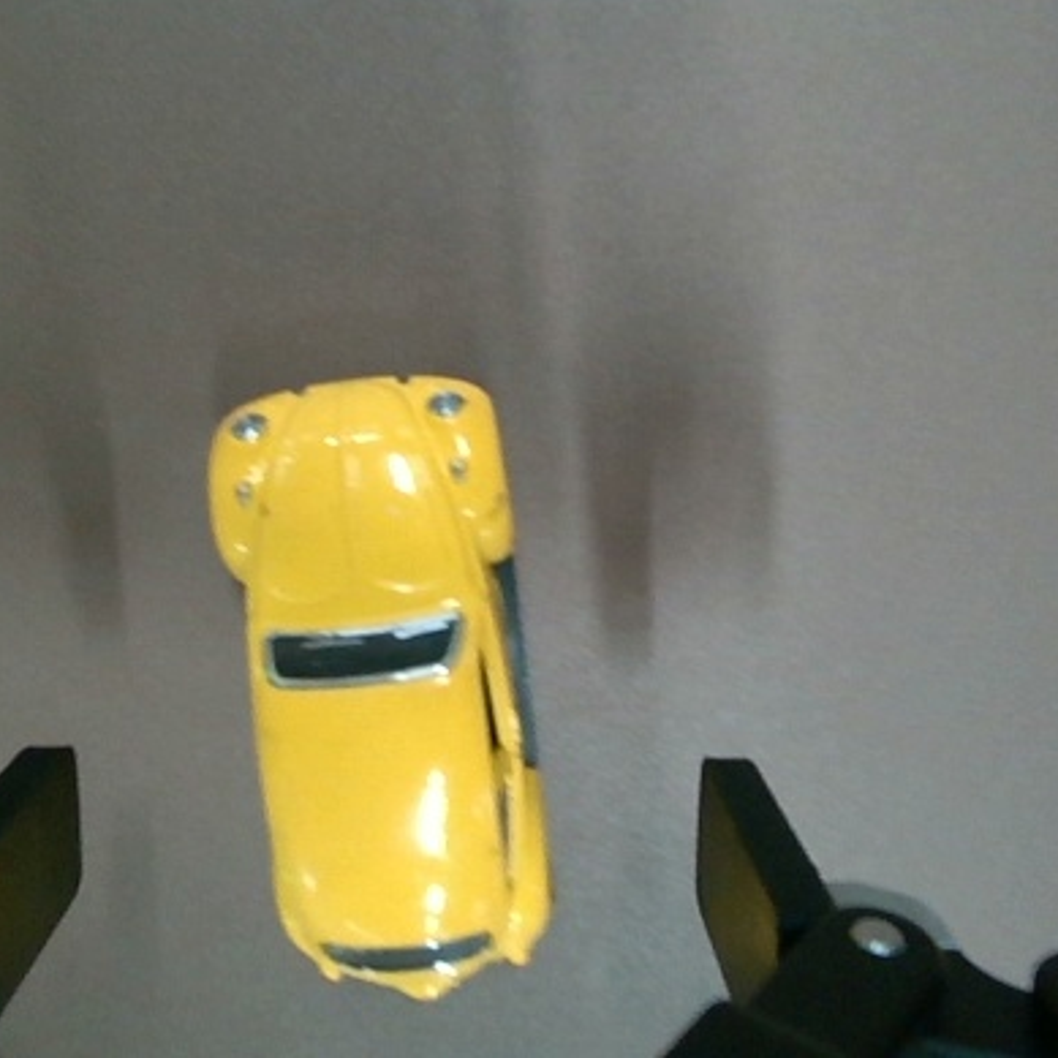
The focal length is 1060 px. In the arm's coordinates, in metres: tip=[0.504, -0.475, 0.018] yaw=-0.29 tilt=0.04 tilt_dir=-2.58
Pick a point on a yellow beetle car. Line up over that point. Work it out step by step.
Yellow beetle car: pixel (379, 681)
Where the gripper would land: (391, 815)
Gap right in the image ≈ 0.000 m
Gap up in the image ≈ 0.025 m
Image right, in the arm's axes = (cos(yaw), sin(yaw)) = (cos(-0.29), sin(-0.29)) = (0.958, -0.286)
Image up, in the arm's axes = (-sin(yaw), cos(yaw)) = (0.286, 0.958)
Move = gap right · image right + gap up · image up = 0.000 · (0.958, -0.286) + 0.025 · (0.286, 0.958) = (0.007, 0.024) m
Target = tip + move = (0.504, -0.475) + (0.007, 0.024) = (0.511, -0.451) m
Distance to move = √(0.007² + 0.024²) = 0.025 m
Lined up already (within 0.02 m)? 0.025 ≥ 0.02, so no
